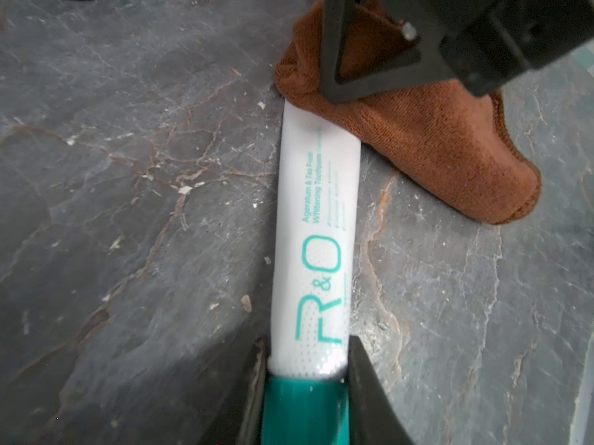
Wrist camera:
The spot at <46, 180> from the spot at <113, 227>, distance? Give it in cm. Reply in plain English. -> As the crow flies, the spot at <46, 180> to the spot at <113, 227> is 3.0 centimeters.
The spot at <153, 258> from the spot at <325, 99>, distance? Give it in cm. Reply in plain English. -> As the crow flies, the spot at <153, 258> to the spot at <325, 99> is 11.2 centimeters.
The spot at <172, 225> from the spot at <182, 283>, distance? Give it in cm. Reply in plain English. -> As the crow flies, the spot at <172, 225> to the spot at <182, 283> is 2.3 centimeters.
